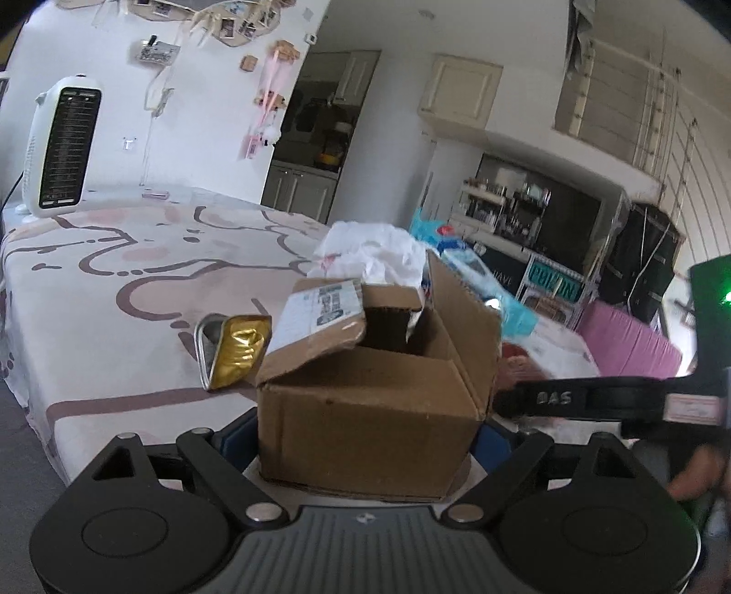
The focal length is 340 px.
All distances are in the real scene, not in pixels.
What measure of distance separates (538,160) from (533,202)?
0.33 m

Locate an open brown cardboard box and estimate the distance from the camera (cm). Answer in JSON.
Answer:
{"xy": [366, 403], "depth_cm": 10.2}

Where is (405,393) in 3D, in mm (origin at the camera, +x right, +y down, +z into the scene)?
(13, 20, 110)

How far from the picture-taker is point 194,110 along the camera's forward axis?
0.85 m

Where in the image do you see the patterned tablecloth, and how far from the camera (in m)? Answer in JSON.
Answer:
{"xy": [114, 273], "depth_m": 0.250}

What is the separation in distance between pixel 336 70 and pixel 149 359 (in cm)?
286.6

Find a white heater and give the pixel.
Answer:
(60, 145)

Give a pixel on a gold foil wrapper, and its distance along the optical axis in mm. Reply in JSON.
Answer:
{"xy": [233, 349], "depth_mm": 180}

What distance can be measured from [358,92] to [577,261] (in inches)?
77.82

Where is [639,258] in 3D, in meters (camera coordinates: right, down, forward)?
(1.563, -0.425, 1.432)

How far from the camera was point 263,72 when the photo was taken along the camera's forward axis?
96.7 centimetres

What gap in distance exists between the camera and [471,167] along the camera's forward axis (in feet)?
7.30

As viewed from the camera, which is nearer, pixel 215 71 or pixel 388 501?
pixel 388 501

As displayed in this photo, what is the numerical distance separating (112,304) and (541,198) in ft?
7.17

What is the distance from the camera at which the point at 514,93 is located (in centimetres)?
154.9

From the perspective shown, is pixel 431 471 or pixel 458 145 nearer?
pixel 431 471

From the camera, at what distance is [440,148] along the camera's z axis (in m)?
2.30

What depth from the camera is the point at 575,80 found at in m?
1.35

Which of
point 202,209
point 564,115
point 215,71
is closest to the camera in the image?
point 202,209

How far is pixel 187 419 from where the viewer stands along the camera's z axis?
0.14 metres

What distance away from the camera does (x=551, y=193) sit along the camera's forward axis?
1.99 metres
